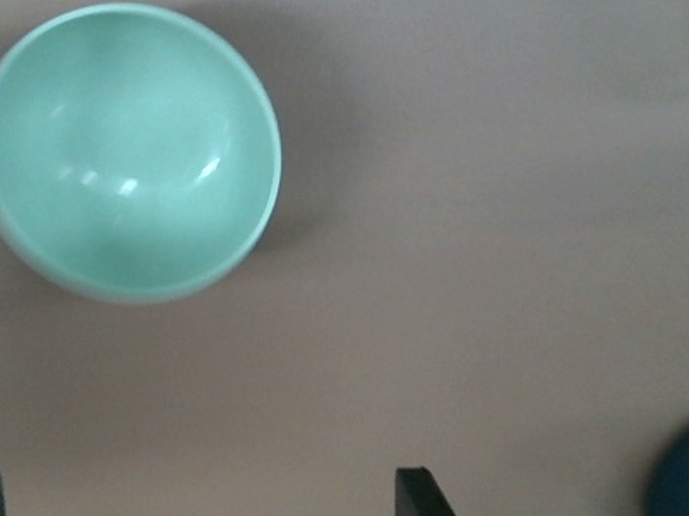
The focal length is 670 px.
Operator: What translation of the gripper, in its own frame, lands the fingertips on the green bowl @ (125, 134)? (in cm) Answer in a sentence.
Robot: It's 4.7 centimetres left, 9.0 centimetres up and 17.6 centimetres forward in the gripper's frame.
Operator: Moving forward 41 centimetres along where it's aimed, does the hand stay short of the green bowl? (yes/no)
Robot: No
